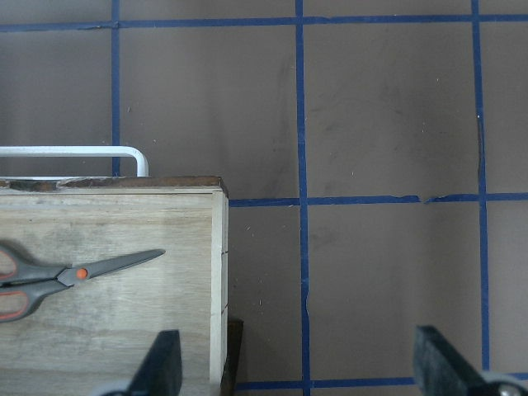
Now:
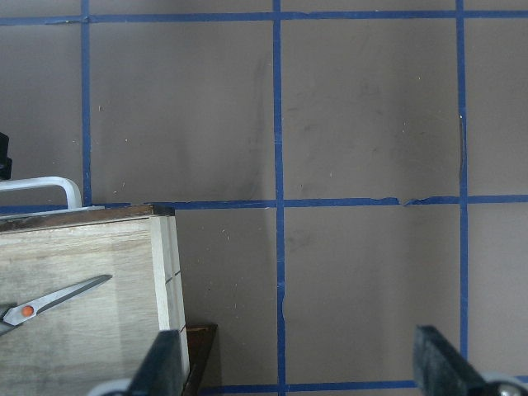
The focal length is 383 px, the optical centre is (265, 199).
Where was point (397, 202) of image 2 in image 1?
[417, 200]
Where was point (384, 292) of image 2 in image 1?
[406, 288]
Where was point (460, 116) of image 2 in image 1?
[478, 116]
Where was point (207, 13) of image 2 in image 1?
[232, 18]
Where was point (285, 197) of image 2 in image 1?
[308, 195]
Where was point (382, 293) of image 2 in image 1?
[404, 289]
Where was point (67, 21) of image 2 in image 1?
[98, 27]
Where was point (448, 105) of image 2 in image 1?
[466, 105]
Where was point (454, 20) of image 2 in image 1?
[470, 23]
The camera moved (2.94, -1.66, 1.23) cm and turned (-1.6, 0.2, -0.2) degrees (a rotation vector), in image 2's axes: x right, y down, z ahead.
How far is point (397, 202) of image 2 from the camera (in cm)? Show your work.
In image 1: (417, 200)
Lens distortion: small
With the camera's turn undone = (417, 200) rotated by (1.6, -0.2, 0.2) degrees = (416, 190)
Shift in x = 416 − 397 = 19 px
Pixels from centre = 416 − 265 = 151 px
Depth = (focal length × move right − pixels from centre × move ahead) / shift = (383 × 2.94 − 151 × 1.23) / 19 = (1126.02 − 185.73) / 19 = 940.29 / 19 = 49.5 cm
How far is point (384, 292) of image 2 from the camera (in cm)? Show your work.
In image 1: (406, 288)
Lens distortion: small
With the camera's turn undone = (406, 288) rotated by (1.6, -0.2, 0.2) degrees = (403, 277)
Shift in x = 403 − 384 = 19 px
Pixels from centre = 403 − 265 = 138 px
Depth = (focal length × move right − pixels from centre × move ahead) / shift = (383 × 2.94 − 138 × 1.23) / 19 = (1126.02 − 169.74) / 19 = 956.28 / 19 = 50.3 cm
